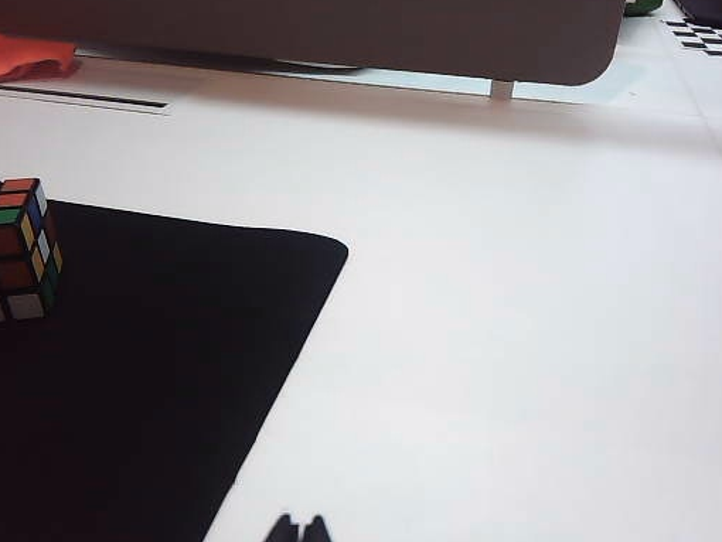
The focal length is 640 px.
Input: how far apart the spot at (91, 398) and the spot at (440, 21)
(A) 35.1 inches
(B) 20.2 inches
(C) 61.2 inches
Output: B
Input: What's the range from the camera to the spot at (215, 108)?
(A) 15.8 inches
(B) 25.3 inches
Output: B
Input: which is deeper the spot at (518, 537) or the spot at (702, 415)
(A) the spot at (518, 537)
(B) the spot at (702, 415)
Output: B
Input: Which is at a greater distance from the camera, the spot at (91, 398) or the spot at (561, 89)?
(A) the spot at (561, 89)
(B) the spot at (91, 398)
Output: A
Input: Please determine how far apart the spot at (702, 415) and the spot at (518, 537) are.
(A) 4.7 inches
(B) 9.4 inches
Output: A
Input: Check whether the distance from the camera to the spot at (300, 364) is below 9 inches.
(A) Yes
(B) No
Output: B
